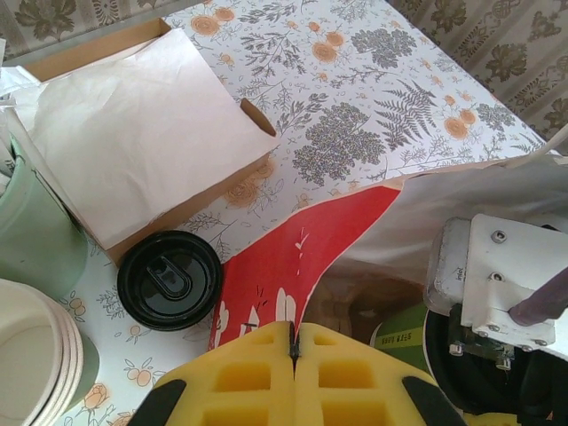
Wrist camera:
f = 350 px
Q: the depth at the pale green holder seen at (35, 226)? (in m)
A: Depth: 0.227 m.
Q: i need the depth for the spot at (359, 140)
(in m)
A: Its depth is about 0.481 m.
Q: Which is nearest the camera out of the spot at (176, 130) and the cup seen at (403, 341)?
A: Pretty sure it's the cup seen at (403, 341).
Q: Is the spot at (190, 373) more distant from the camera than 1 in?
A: yes
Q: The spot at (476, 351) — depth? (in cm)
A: That's 13.7 cm.
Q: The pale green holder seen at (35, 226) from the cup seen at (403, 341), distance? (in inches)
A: Approximately 10.4 in.
